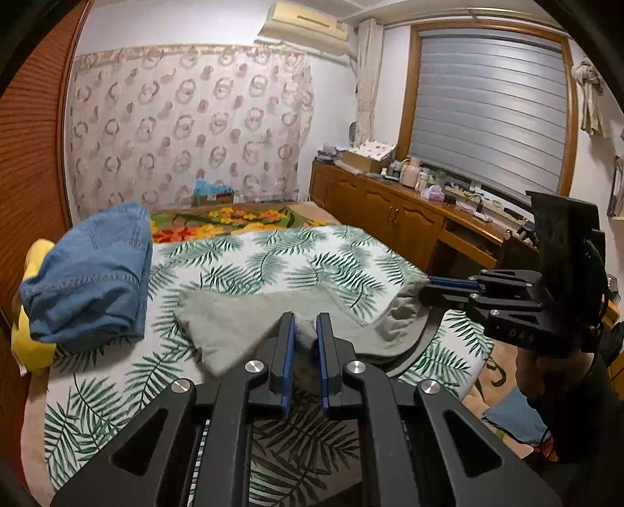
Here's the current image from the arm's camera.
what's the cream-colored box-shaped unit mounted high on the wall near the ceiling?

It's a wall-mounted air conditioner.

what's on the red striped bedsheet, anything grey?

sheet's white with green leaves; grey garment on it

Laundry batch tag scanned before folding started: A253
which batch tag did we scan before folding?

The scanned batch tag was A253.

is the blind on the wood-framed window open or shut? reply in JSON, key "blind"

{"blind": "shut"}

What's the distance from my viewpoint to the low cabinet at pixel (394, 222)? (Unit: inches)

62.6 inches

